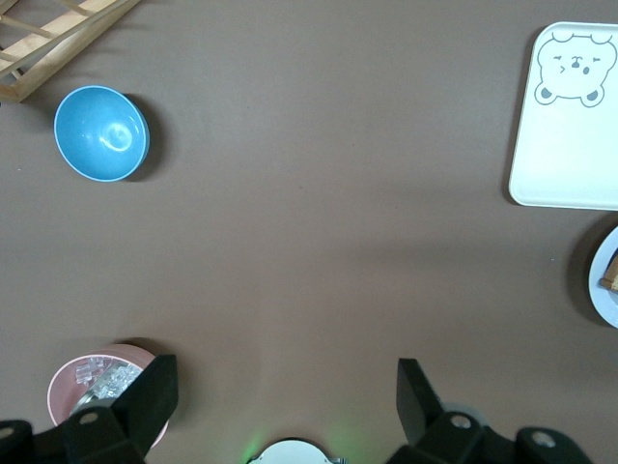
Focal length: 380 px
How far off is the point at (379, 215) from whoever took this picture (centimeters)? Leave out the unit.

61.2

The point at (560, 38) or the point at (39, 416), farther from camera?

point at (39, 416)

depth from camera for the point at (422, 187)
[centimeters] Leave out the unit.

60.0

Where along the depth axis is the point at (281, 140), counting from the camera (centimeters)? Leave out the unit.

58.7

